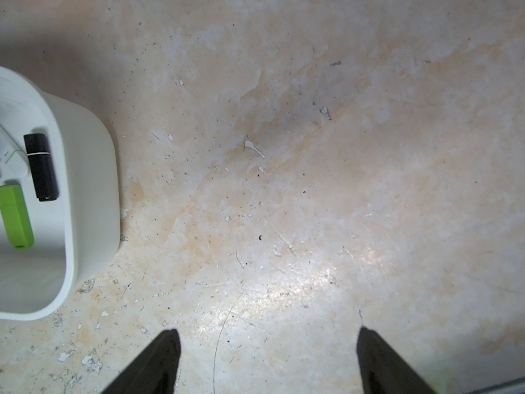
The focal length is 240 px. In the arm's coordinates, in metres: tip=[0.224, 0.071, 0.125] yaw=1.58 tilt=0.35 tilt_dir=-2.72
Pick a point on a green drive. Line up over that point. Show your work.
Green drive: pixel (15, 217)
Going straight down, the gripper lands at: (277, 250)
Error right in the picture ≈ -0.250 m
Error up in the picture ≈ 0.021 m
Picture right, in the arm's axes = (cos(yaw), sin(yaw)) = (cos(1.58), sin(1.58)) = (-0.009, 1.000)
Picture up, in the arm's axes = (-sin(yaw), cos(yaw)) = (-1.000, -0.009)
Move = error right × picture right + error up × picture up = -0.250 × (-0.009, 1.000) + 0.021 × (-1.000, -0.009) = (-0.019, -0.250) m
Target = tip + move = (0.224, 0.071) + (-0.019, -0.250) = (0.205, -0.179) m
Distance to move = √((-0.019)² + (-0.250)²) = 0.251 m
Lined up to begin with (within 0.02 m)? 0.251 ≥ 0.02, so no
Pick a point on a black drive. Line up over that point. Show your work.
Black drive: pixel (41, 168)
Going straight down, the gripper lands at: (277, 250)
Error right in the picture ≈ -0.214 m
Error up in the picture ≈ 0.065 m
Picture right, in the arm's axes = (cos(yaw), sin(yaw)) = (cos(1.58), sin(1.58)) = (-0.009, 1.000)
Picture up, in the arm's axes = (-sin(yaw), cos(yaw)) = (-1.000, -0.009)
Move = error right × picture right + error up × picture up = -0.214 × (-0.009, 1.000) + 0.065 × (-1.000, -0.009) = (-0.063, -0.215) m
Target = tip + move = (0.224, 0.071) + (-0.063, -0.215) = (0.161, -0.144) m
Distance to move = √((-0.063)² + (-0.215)²) = 0.224 m
Lined up to begin with (within 0.02 m)? 0.224 ≥ 0.02, so no
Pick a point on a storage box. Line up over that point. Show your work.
Storage box: pixel (92, 192)
Going straight down, the gripper lands at: (277, 250)
Error right in the picture ≈ -0.137 m
Error up in the picture ≈ 0.048 m
Picture right, in the arm's axes = (cos(yaw), sin(yaw)) = (cos(1.58), sin(1.58)) = (-0.009, 1.000)
Picture up, in the arm's axes = (-sin(yaw), cos(yaw)) = (-1.000, -0.009)
Move = error right × picture right + error up × picture up = -0.137 × (-0.009, 1.000) + 0.048 × (-1.000, -0.009) = (-0.047, -0.137) m
Target = tip + move = (0.224, 0.071) + (-0.047, -0.137) = (0.177, -0.066) m
Distance to move = √((-0.047)² + (-0.137)²) = 0.145 m
Lined up to begin with (within 0.02 m)? 0.145 ≥ 0.02, so no
